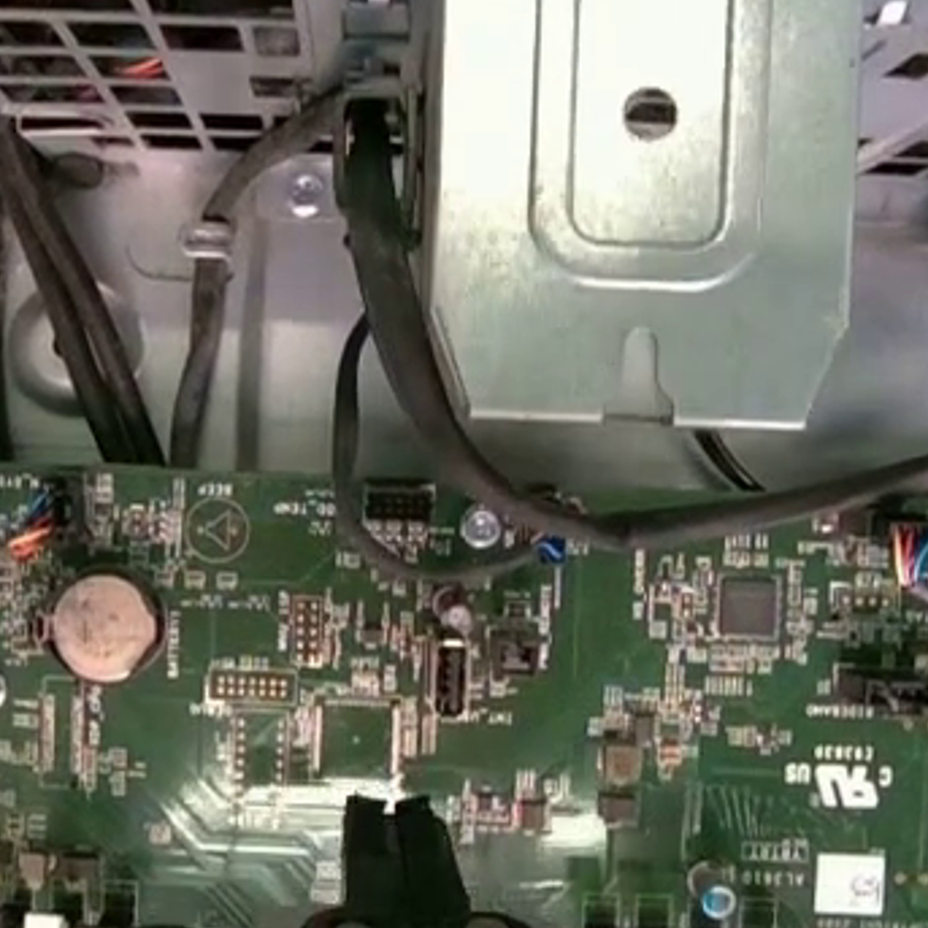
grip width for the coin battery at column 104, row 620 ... 2.0 cm
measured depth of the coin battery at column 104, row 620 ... 20.4 cm
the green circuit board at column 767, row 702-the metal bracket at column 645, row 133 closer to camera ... the metal bracket
